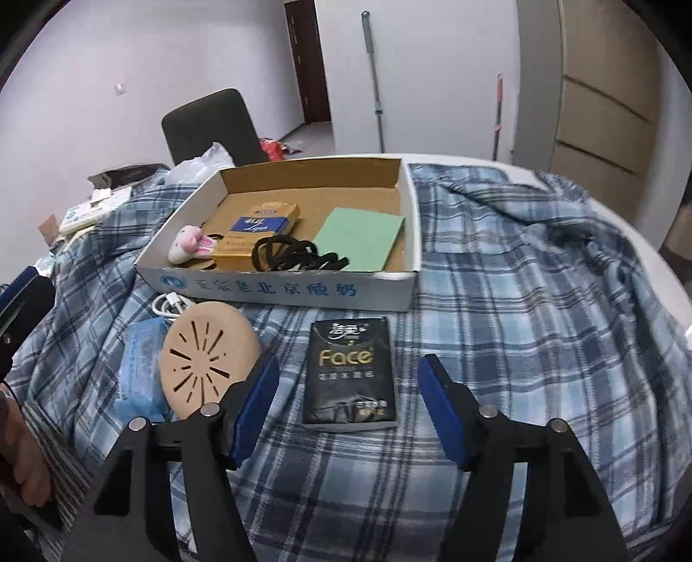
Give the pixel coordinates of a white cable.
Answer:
(171, 303)

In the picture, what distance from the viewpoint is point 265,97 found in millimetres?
2486

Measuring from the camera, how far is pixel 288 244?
20.3 centimetres

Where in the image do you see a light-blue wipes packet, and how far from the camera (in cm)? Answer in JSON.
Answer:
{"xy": [140, 368], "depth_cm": 13.6}

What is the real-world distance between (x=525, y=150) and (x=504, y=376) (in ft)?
4.052

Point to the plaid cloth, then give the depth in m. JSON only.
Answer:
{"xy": [519, 302], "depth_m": 0.174}

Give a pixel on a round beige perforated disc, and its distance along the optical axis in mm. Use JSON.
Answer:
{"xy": [203, 359], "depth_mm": 141}

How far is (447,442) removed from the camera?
0.072 metres

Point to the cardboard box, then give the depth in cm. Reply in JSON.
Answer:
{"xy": [276, 288], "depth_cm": 17.8}

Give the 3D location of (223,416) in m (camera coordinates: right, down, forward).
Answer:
(-0.038, 0.040, 0.070)

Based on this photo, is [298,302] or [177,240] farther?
[177,240]

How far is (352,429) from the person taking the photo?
0.126 metres

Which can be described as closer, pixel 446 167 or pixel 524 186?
pixel 524 186

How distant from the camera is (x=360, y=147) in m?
1.261

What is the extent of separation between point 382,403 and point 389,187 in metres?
0.250

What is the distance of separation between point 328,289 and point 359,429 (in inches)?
3.48

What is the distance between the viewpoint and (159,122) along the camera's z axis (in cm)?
128.0

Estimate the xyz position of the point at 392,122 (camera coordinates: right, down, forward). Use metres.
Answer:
(0.240, -0.823, 1.121)

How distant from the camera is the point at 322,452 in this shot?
0.124 m

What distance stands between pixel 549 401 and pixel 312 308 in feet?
0.578

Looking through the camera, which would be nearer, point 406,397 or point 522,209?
point 406,397

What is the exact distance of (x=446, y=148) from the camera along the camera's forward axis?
1149 millimetres
